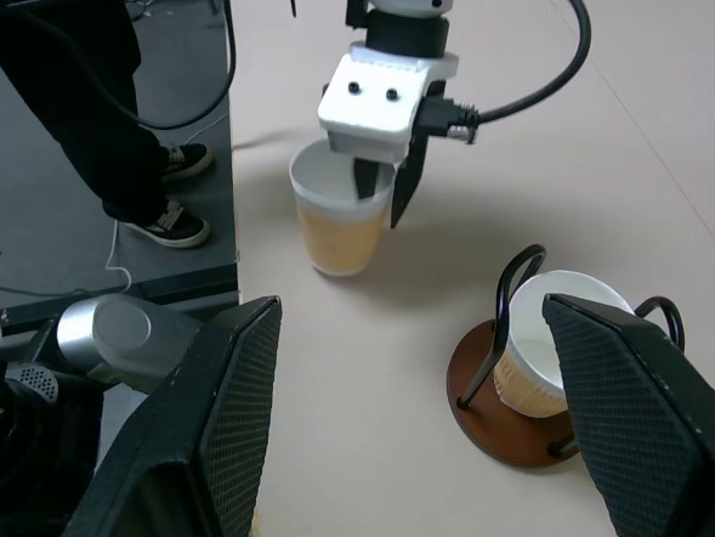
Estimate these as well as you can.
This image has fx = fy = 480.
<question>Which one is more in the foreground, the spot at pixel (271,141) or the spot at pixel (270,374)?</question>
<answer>That would be the spot at pixel (270,374).</answer>
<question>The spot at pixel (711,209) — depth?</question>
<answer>40.3 cm, roughly.</answer>
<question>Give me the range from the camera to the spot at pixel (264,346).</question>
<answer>Somewhere near 9.0 cm.</answer>
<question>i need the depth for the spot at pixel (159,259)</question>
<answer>128.9 cm from the camera.</answer>
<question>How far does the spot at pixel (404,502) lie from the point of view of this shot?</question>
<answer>That's 29.8 cm.</answer>
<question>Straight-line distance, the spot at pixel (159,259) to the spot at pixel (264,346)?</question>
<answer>My estimate is 130.4 cm.</answer>
